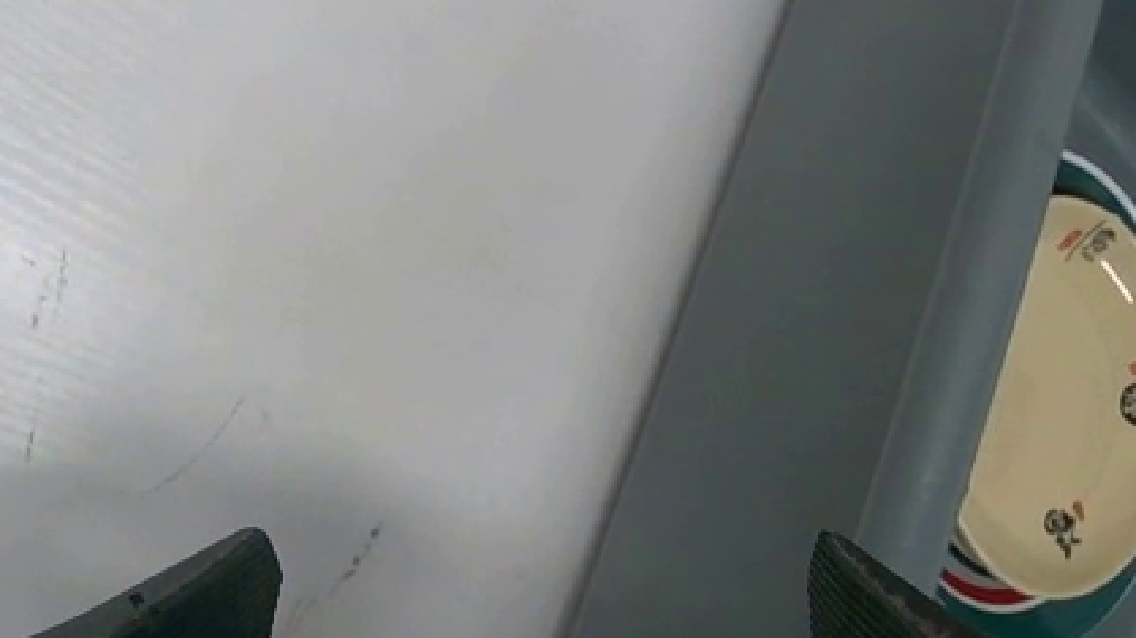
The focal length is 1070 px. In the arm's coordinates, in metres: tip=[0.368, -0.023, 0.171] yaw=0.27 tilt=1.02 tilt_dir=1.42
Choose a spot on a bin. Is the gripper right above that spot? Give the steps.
Bin: at (770, 585)
Spot straight below the gripper: (227, 494)
Gap right in the image ≈ 0.098 m
Gap up in the image ≈ -0.019 m
Image right, in the arm's axes = (cos(yaw), sin(yaw)) = (cos(0.27), sin(0.27)) = (0.964, 0.267)
Image up, in the arm's axes = (-sin(yaw), cos(yaw)) = (-0.267, 0.964)
Move = gap right * image right + gap up * image up = 0.098 * (0.964, 0.267) + (-0.019) * (-0.267, 0.964) = (0.100, 0.008) m
Target = tip + move = (0.368, -0.023) + (0.100, 0.008) = (0.468, -0.015) m
Length of the move = sqrt(0.100^2 + 0.008^2) = 0.100 m
Lined up (within 0.02 m)? 0.100 >= 0.02, so no
